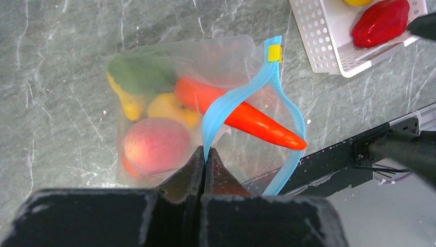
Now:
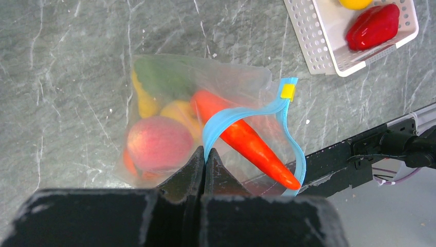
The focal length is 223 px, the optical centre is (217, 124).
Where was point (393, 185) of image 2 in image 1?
[393, 184]
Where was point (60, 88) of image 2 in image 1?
[50, 90]
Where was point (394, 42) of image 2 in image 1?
[402, 40]
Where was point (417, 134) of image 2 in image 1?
[419, 133]
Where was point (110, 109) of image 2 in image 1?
[104, 111]
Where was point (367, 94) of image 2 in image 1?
[371, 93]
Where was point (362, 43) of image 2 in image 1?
[368, 40]
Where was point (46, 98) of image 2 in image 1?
[35, 100]
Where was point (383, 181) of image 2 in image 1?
[383, 181]
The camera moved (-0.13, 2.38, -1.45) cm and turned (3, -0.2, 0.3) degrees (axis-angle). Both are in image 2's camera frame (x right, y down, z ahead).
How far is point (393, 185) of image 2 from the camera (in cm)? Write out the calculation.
Match in image 1: (393, 184)
Lens distortion: small
With the camera's turn undone = (393, 184) rotated by (-3, 0.2, -0.3) degrees = (397, 196)
Parallax in y = 196 - 185 = 11 px
Pixels from centre = 196 - 124 = 72 px
Depth = (focal length × move down - pixels from centre × move ahead) / parallax = (223 × 2.38 - 72 × (-1.45)) / 11 = (530.74 - (-104.4)) / 11 = 635.14 / 11 = 57.7 cm
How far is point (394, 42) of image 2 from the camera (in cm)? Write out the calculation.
Match in image 1: (402, 40)
Lens distortion: small
With the camera's turn undone = (402, 40) rotated by (-3, 0.2, -0.3) degrees = (400, 52)
Parallax in y = 52 - 42 = 10 px
Pixels from centre = 52 - 124 = -72 px
Depth = (focal length × move down - pixels from centre × move ahead) / parallax = (223 × 2.38 - (-72) × (-1.45)) / 10 = (530.74 - 104.4) / 10 = 426.34 / 10 = 42.6 cm
